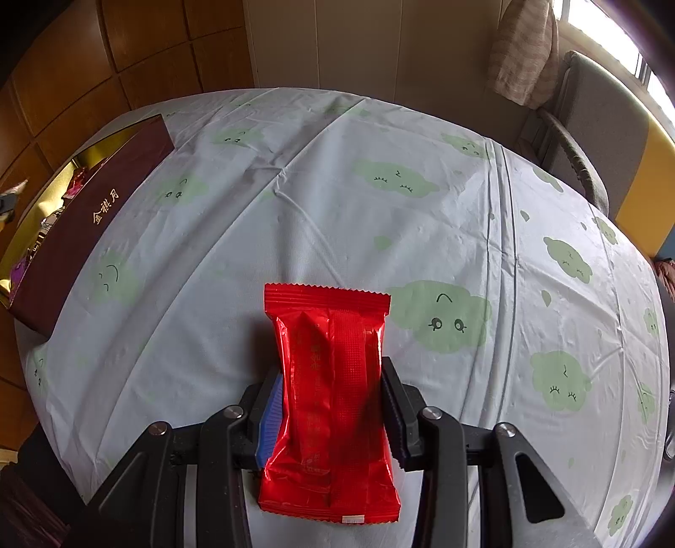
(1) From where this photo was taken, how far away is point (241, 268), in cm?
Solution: around 14.8cm
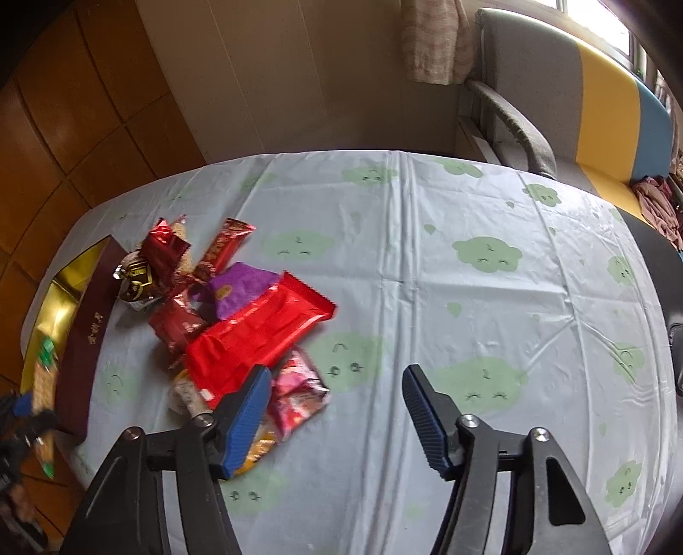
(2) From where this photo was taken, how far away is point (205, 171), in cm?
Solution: around 38.5cm
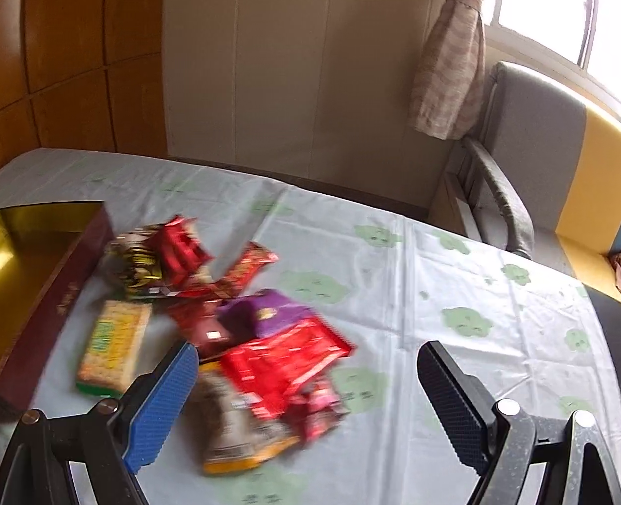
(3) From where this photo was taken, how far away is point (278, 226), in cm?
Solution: around 39.6cm
